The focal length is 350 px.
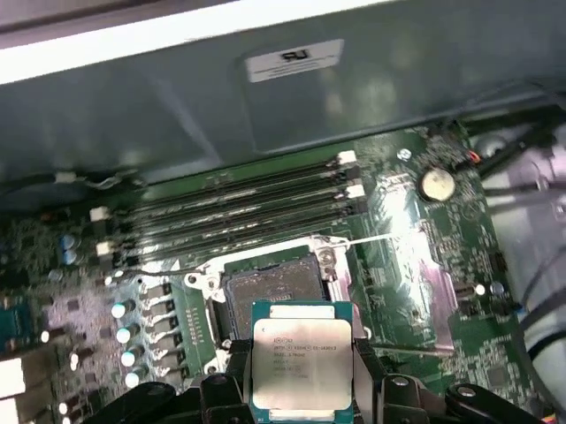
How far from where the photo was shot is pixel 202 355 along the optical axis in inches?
8.32

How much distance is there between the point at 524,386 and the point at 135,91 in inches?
10.36

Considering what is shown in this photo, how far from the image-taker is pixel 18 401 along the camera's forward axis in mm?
184

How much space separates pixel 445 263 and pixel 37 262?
25.2 centimetres

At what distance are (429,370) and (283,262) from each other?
0.11m

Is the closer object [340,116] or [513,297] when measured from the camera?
[340,116]

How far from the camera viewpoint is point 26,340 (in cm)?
20.7

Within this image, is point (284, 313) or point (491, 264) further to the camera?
point (491, 264)

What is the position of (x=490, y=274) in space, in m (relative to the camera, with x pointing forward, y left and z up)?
(0.217, -0.131, -0.037)

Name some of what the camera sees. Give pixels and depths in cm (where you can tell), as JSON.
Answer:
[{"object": "thin wire lever", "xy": [385, 237]}, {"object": "shiny silvery plate", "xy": [429, 269], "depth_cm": 21.6}, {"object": "cpu", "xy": [301, 358], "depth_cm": 15.0}]

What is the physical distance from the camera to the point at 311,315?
0.16 metres

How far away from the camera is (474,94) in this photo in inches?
7.50

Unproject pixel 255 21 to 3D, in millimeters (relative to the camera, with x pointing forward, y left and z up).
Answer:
(72, 5, 40)

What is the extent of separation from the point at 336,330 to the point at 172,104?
4.43 inches

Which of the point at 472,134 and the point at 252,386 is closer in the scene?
the point at 252,386

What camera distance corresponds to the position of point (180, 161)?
194 mm

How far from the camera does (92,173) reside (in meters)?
0.18

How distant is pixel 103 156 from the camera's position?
163 millimetres
